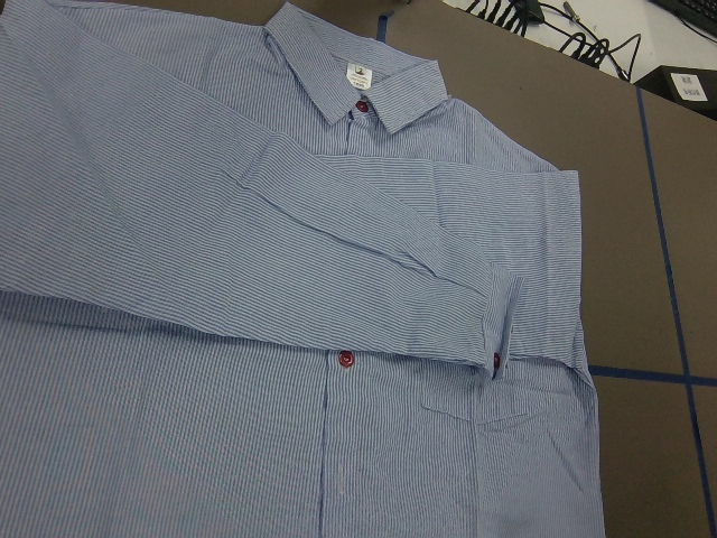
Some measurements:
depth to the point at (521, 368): 0.49 m
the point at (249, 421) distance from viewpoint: 0.37 m
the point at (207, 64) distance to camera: 0.44 m
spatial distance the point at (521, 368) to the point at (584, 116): 0.35 m
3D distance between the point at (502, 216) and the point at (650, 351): 0.23 m
